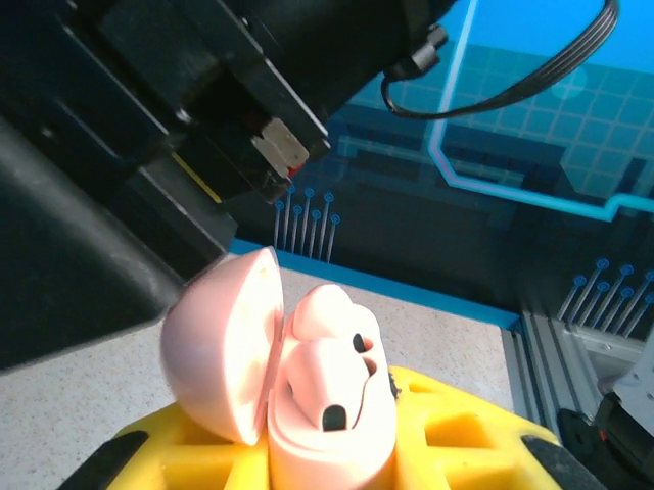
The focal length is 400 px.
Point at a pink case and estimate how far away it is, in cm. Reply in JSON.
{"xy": [241, 370], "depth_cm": 5.9}
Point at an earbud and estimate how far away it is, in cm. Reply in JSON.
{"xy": [328, 375], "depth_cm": 5.9}
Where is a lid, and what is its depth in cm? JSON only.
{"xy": [221, 334], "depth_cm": 5.7}
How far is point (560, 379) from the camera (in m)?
0.57
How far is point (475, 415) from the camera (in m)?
0.07
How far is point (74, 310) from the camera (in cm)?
6.2
